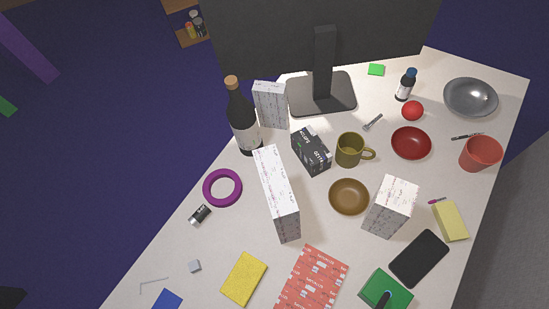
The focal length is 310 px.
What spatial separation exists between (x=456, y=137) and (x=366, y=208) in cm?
36.2

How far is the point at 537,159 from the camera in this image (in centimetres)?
108.1

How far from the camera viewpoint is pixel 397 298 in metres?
0.67

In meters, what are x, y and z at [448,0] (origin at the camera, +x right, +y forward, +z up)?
(1.326, 2.351, 1.168)

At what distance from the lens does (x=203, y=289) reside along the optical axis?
77.9 cm

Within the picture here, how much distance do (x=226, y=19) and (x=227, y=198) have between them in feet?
1.52

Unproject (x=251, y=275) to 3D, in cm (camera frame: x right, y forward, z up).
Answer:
(-5.7, 76.1, -29.8)

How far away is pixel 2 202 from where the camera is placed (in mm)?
1866

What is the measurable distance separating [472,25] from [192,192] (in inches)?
92.29

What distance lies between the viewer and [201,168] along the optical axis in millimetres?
1854

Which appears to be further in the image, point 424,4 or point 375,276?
point 424,4

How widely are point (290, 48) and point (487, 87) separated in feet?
2.02

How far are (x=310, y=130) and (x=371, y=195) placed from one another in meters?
0.25

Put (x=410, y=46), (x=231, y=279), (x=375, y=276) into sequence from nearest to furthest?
(x=375, y=276)
(x=231, y=279)
(x=410, y=46)

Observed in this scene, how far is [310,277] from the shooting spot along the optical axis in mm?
756

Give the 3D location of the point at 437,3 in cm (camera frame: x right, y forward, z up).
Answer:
(40.8, 77.4, 37.7)

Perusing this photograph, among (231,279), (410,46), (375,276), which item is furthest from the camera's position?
(410,46)

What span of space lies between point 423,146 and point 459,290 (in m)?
0.65

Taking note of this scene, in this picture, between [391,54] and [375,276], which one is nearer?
[375,276]

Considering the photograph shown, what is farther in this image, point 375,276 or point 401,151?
point 401,151

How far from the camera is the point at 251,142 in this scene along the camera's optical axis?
879mm

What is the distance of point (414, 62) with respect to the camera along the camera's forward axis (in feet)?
3.50

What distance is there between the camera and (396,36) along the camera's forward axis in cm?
85.2
